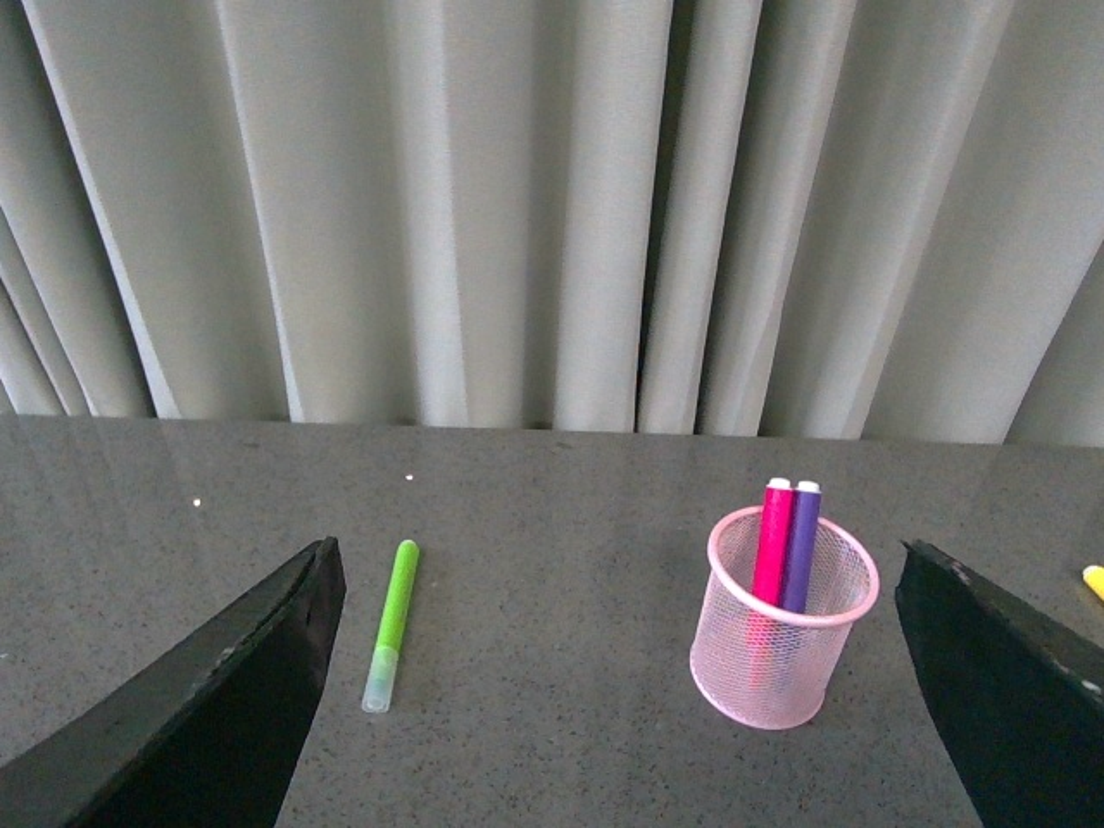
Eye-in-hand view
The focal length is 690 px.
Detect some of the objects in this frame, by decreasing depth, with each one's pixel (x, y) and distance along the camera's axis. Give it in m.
- gray curtain: [808, 218]; 0.599 m
- yellow object: [1092, 575]; 0.514 m
- green marker: [376, 697]; 0.395 m
- pink mesh cup: [763, 664]; 0.370 m
- pink marker: [778, 501]; 0.366 m
- purple marker: [799, 561]; 0.361 m

